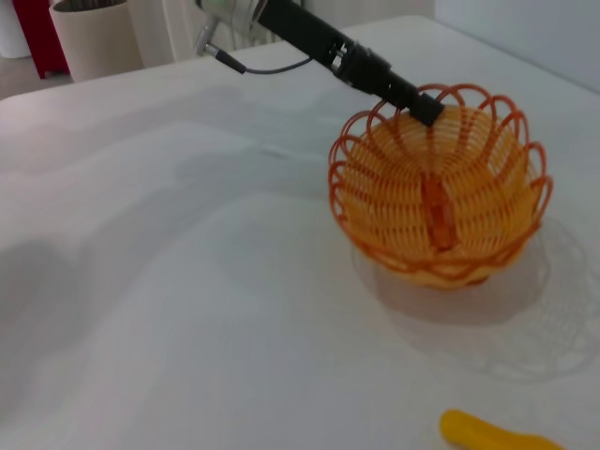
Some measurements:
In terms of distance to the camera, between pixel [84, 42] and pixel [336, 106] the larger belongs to pixel [84, 42].
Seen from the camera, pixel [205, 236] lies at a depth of 0.421 m.
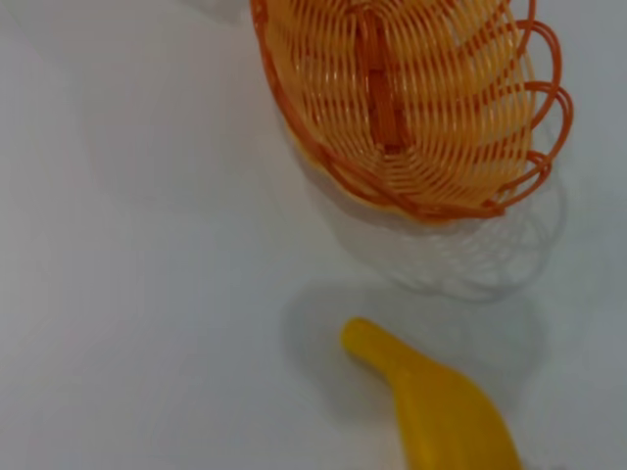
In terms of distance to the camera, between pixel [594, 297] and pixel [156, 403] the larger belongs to pixel [594, 297].
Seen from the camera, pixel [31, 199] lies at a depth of 0.226 m.
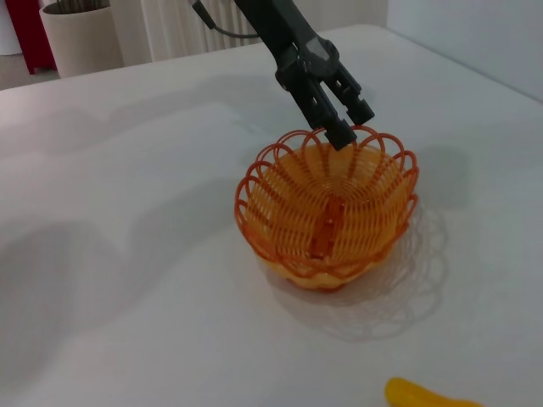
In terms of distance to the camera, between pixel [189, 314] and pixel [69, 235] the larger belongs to pixel [69, 235].
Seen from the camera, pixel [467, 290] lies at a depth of 0.331 m.
